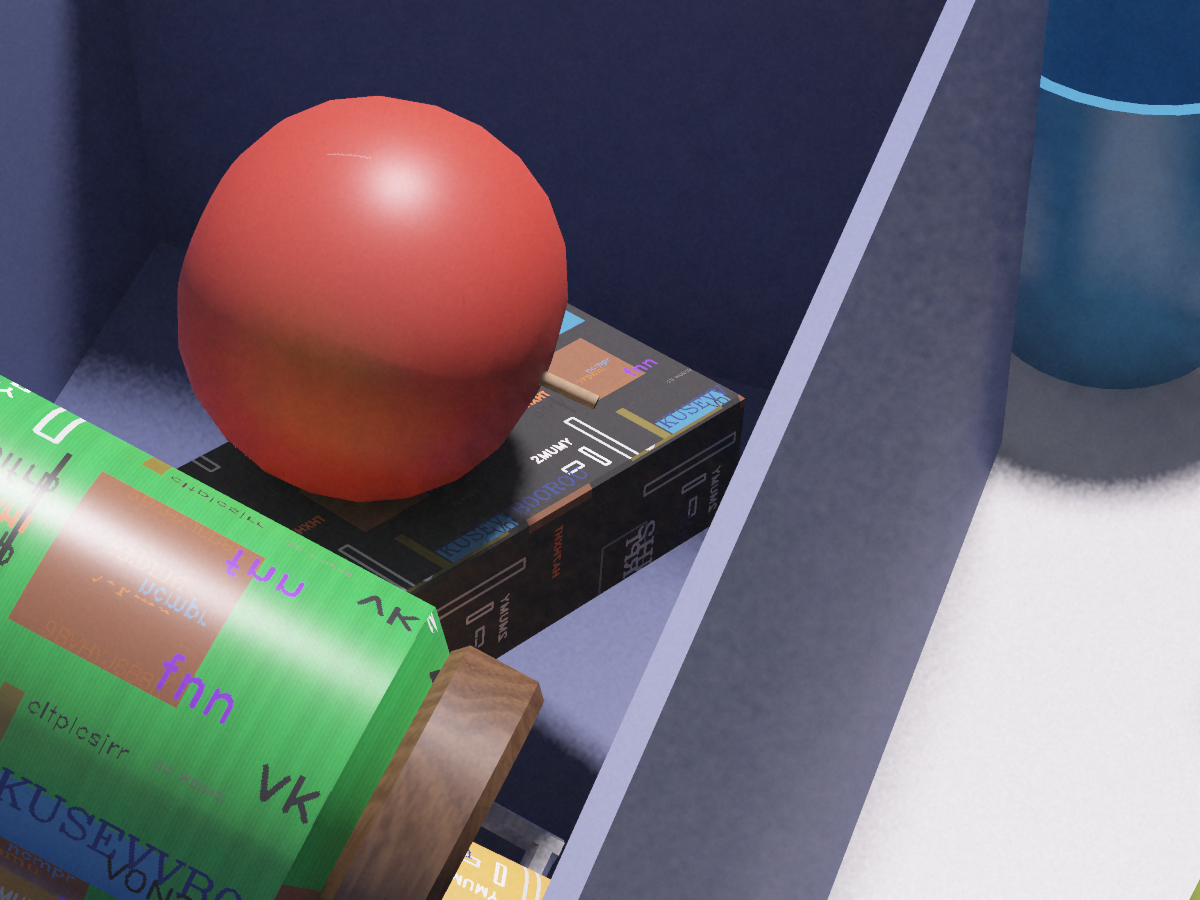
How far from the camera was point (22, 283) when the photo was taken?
2.345ft

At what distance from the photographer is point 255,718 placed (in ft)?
1.52

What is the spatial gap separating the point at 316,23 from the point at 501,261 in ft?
0.58

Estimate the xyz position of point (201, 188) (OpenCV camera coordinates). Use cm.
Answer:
(-8.8, -5.8, 76.3)

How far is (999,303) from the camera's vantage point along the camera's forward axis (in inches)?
26.98

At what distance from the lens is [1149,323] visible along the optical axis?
73.1 centimetres

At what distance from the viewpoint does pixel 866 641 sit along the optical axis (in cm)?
62.6

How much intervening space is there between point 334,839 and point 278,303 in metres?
0.11

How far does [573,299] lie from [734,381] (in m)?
0.04

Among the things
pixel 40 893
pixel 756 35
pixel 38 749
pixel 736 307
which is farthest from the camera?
pixel 736 307

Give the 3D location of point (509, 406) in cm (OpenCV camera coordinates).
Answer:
(-1.5, -0.7, 56.5)

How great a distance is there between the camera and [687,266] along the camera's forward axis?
2.389ft

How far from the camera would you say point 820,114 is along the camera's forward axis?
68.6 cm

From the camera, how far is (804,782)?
597mm

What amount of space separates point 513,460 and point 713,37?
0.399 feet

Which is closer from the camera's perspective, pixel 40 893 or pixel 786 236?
pixel 40 893

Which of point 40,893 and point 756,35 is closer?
point 40,893

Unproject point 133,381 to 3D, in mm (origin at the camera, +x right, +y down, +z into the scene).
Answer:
(-101, -15, 750)

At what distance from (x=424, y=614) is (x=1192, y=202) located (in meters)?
0.27

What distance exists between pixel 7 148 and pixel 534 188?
165 millimetres

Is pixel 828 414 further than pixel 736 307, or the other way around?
pixel 736 307

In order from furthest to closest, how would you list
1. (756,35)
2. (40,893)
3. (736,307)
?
1. (736,307)
2. (756,35)
3. (40,893)

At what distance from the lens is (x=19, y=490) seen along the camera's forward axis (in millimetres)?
469
